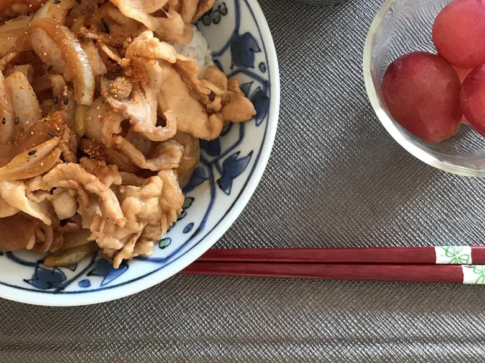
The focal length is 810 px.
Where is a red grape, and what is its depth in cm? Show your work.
Pixel: (423, 95)
Opposite edges: (402, 55), (446, 139)
Span in the image = sqrt((446 - 402)^2 + (139 - 55)^2) = 95 px
Real span ≈ 4.0 cm
Distance from the camera = focal length * real span / span in the image = 810 * 4.0 / 95 = 34.1 cm
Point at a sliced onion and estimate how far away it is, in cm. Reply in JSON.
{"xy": [0, 97], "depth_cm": 31.8}
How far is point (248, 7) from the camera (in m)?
0.33
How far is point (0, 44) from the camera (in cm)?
32.9
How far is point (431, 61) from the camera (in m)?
0.34
